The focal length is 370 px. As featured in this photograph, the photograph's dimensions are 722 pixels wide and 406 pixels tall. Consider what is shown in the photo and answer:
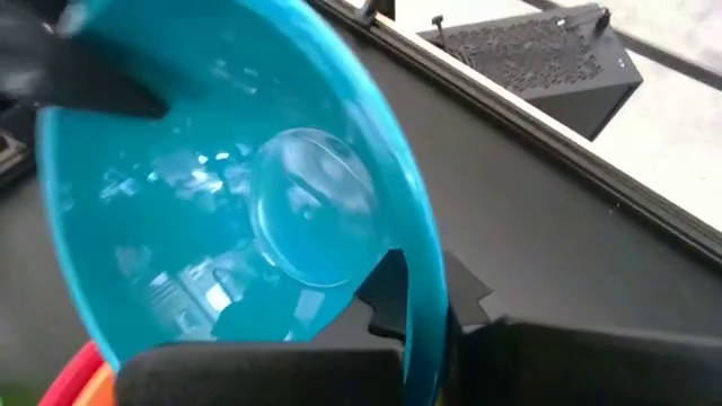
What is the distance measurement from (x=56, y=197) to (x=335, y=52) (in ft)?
0.47

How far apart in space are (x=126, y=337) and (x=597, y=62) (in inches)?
39.34

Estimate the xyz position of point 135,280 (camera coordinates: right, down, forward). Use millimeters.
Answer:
(-102, 34, 165)

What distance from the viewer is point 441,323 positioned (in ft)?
0.23

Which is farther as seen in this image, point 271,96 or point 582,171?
point 582,171

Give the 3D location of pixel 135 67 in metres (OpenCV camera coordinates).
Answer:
(-0.086, -0.053, 0.139)

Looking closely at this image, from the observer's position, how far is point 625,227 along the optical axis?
0.36 m

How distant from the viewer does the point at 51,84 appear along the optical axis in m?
0.12

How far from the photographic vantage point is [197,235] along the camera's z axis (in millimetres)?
170

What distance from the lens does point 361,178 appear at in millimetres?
135

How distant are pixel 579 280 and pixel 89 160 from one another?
37.9cm

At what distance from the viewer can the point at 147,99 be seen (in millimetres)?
147

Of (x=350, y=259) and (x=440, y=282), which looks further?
(x=350, y=259)

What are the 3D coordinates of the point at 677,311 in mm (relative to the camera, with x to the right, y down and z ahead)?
(280, 94, 321)

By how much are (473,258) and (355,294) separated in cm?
30.4

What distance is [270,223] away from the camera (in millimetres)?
165

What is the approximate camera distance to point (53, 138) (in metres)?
0.14

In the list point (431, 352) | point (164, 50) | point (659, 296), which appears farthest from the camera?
point (659, 296)

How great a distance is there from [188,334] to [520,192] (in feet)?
1.11

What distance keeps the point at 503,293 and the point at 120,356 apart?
30.0 centimetres

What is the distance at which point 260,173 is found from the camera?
16.1cm

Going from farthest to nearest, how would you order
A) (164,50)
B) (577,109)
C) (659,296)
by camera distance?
(577,109)
(659,296)
(164,50)
